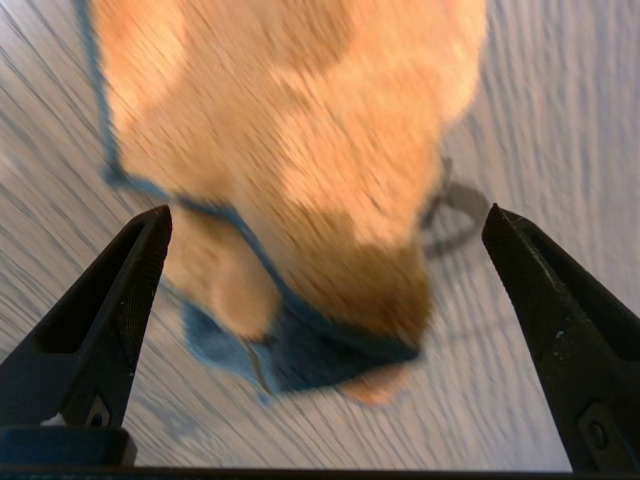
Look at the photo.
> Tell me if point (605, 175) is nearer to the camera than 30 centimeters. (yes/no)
Yes
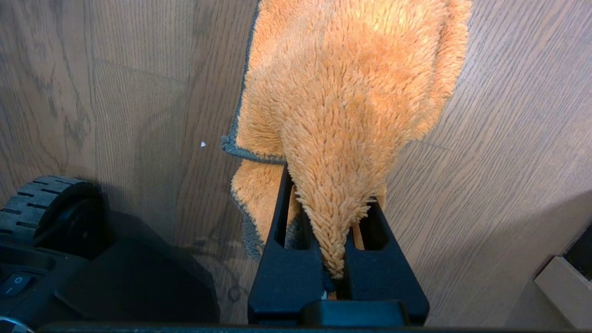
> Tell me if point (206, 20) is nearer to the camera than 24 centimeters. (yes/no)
No
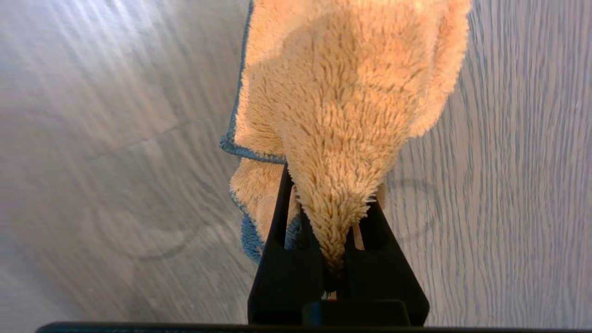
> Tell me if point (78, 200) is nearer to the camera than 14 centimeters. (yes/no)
No
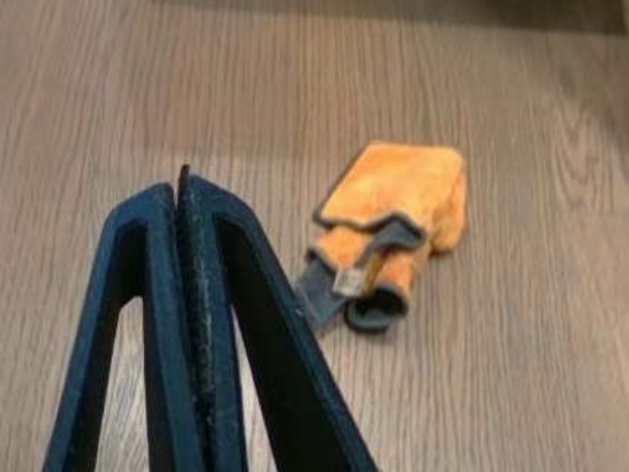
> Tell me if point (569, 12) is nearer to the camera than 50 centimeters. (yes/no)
No
